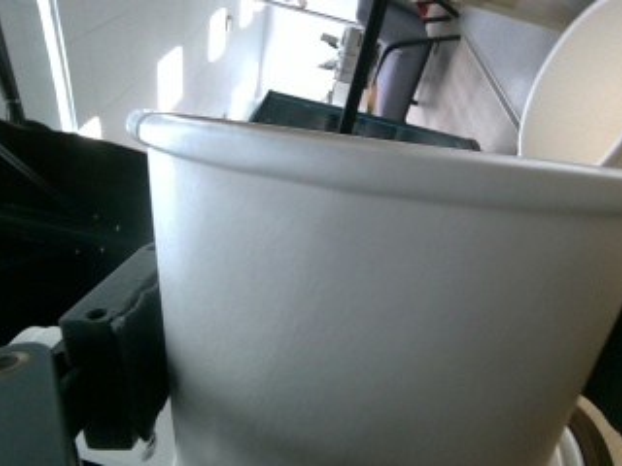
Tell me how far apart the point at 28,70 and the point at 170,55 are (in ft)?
5.020

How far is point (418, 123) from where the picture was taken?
3.663 meters

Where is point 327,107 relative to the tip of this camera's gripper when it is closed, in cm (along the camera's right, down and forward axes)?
(6.7, -59.6, 187.1)

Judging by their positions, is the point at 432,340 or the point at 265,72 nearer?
the point at 432,340

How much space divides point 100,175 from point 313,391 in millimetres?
1619

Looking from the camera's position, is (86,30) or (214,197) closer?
(214,197)

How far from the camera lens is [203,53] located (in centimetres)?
423.5

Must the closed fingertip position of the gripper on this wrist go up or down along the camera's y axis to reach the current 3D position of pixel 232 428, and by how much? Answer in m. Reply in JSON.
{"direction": "down", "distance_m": 0.024}

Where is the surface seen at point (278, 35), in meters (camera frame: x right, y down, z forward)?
(-0.340, -2.146, 4.598)

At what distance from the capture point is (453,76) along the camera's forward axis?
2967mm

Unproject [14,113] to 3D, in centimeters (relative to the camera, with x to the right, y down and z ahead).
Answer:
(-111.0, -45.0, 163.0)

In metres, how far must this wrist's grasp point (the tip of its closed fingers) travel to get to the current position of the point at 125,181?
1.540

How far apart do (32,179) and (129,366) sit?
1.707 meters

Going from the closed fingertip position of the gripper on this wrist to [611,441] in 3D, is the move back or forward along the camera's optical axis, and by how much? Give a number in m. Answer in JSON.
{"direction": "forward", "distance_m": 0.140}

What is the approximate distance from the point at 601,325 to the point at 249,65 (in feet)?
16.277

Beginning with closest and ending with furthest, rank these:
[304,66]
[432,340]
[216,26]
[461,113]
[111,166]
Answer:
[432,340], [111,166], [461,113], [216,26], [304,66]

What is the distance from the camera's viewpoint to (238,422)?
6.4 centimetres

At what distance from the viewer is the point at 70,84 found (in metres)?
2.789

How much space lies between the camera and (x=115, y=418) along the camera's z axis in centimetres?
7.0

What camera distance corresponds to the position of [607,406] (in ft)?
0.239

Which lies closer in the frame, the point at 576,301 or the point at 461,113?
the point at 576,301

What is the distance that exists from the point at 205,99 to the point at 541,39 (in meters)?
3.303

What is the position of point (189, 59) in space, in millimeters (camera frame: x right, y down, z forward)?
(-1146, -1655, 4059)

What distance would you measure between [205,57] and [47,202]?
3.196 metres

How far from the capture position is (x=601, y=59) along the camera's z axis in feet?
0.650

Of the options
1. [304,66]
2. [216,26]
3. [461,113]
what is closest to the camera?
[461,113]

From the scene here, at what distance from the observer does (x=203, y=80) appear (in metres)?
4.257
